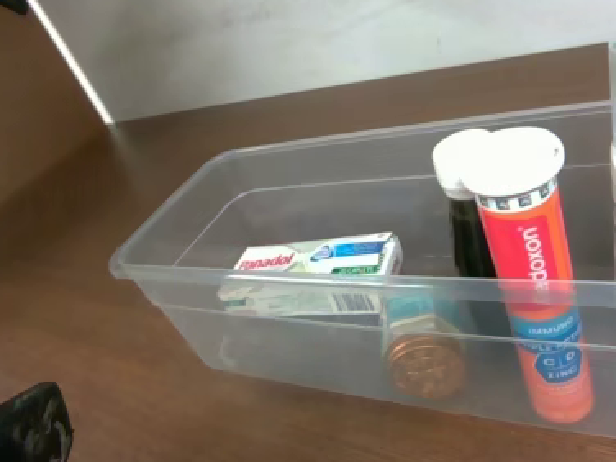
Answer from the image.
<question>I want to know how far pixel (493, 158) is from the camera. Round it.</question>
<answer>The depth is 7 inches.</answer>
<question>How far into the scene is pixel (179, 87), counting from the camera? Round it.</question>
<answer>About 36 inches from the camera.</answer>
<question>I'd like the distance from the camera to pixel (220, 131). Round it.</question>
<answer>Pixel (220, 131) sits about 30 inches away.</answer>
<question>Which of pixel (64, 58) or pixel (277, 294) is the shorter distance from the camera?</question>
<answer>Pixel (277, 294) is the nearer one.</answer>
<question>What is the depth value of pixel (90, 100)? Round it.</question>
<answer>Somewhere near 41 inches.</answer>
